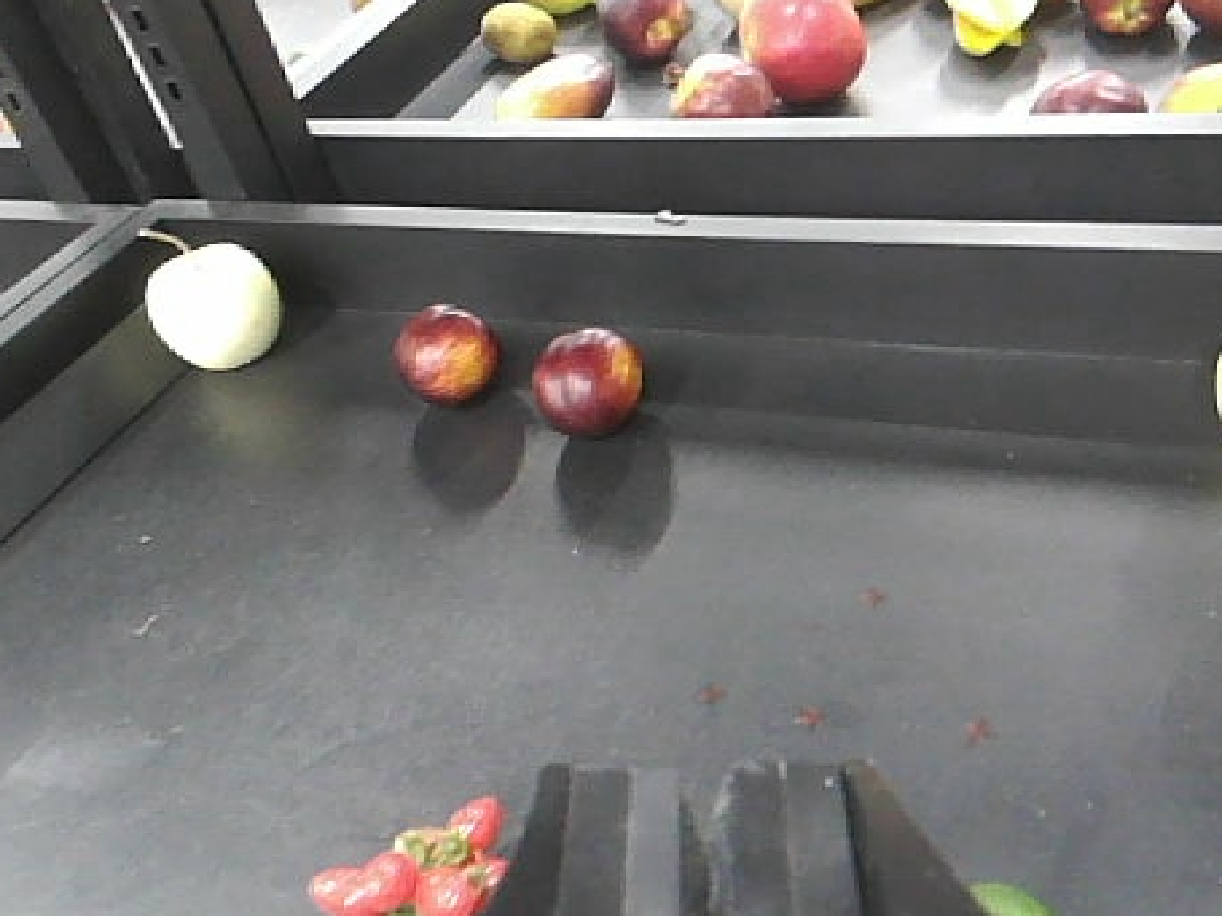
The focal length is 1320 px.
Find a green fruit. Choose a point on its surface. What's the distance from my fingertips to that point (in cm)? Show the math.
Where the fingertips would meet: at (700, 835), depth ≈ 12.0 cm
Green fruit: at (519, 30), depth ≈ 119.5 cm
Forward = object depth - fingertip depth = 119.5 - 12.0 = 107.5 cm
Right of the fingertips ≈ -16.2 cm
Down from the fingertips ≈ -45.7 cm
Distance = √(forward² + right² + down²) = √(107.5² + (-16.2)² + (-45.7)²) = 117.9 cm
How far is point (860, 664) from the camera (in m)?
0.61
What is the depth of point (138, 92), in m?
1.00
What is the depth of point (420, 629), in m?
0.69
